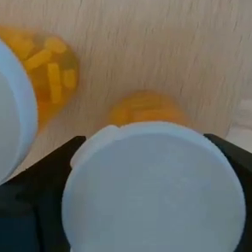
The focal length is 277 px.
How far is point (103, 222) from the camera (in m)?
0.06
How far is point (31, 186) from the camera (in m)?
0.07
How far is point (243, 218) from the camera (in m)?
0.07
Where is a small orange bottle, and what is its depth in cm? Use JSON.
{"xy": [154, 192], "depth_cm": 6.0}
